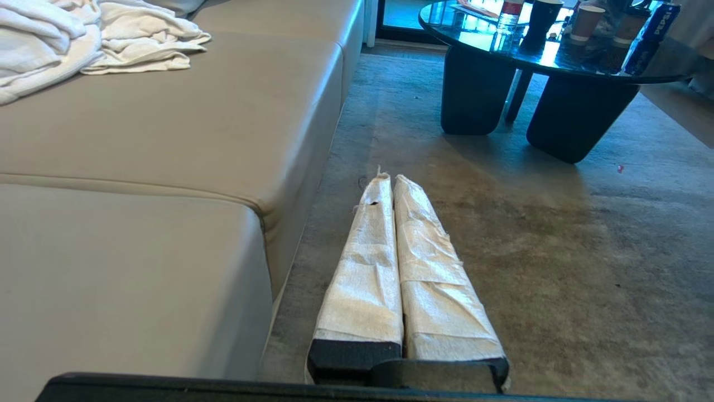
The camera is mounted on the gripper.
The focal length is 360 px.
Taking depth into account, the sofa at (x=167, y=145) and the spot at (x=346, y=211) are 62 centimetres apart.
Taking depth into account, the spot at (x=254, y=56) and the spot at (x=691, y=198) are 160 centimetres apart.
Taking depth into account, the spot at (x=283, y=80) and the spot at (x=603, y=117) are 116 centimetres apart.
Taking depth into account, the spot at (x=352, y=160) and the spot at (x=226, y=181) are 86 centimetres apart.
The sofa at (x=167, y=145) sits 58 centimetres from the camera.
Looking at the spot at (x=283, y=80) and the spot at (x=346, y=211), what sits nearer the lens is the spot at (x=283, y=80).
By my estimate, the spot at (x=691, y=198) is 132 centimetres from the camera.
The range from the camera to the spot at (x=352, y=160) is 135 centimetres.
